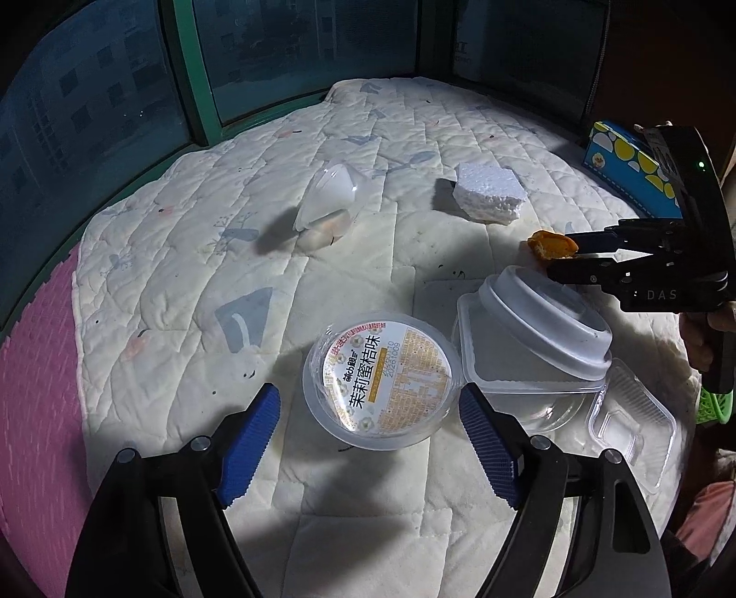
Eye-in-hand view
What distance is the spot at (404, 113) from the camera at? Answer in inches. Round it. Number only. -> 15
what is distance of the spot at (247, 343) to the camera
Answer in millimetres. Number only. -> 167
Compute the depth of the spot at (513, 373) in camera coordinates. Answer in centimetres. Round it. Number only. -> 12
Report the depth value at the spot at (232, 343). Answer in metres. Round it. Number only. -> 0.17
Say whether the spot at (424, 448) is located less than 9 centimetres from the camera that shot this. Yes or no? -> no
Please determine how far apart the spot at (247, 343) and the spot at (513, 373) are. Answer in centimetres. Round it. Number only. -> 15
